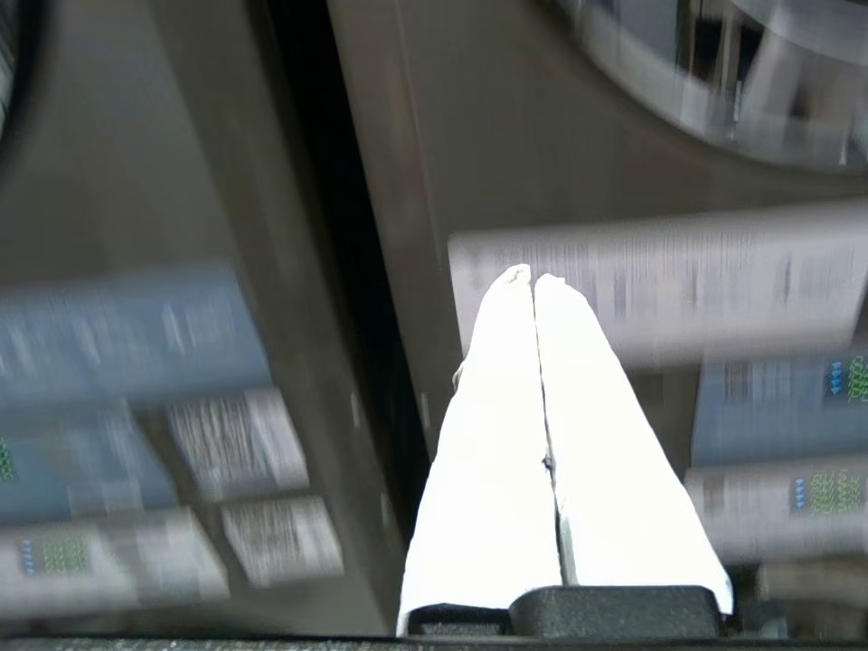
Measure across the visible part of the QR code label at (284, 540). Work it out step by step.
True span ~ 9.5 cm
Endpoints: (234, 548), (334, 533)
Span in pixels = sqrt((334 - 234)**2 + (548 - 533)**2) = 101 px
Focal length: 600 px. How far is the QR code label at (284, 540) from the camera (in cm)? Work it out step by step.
Distance from the camera = focal length * true span / span in pixels = 600 * 9.5 / 101 = 56.4 cm
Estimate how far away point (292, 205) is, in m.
0.40
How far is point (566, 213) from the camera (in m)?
0.38
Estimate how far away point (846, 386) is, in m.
0.45
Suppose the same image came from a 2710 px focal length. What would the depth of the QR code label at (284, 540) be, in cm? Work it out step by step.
Distance from the camera = focal length * true span / span in pixels = 2710 * 9.5 / 101 = 254.9 cm
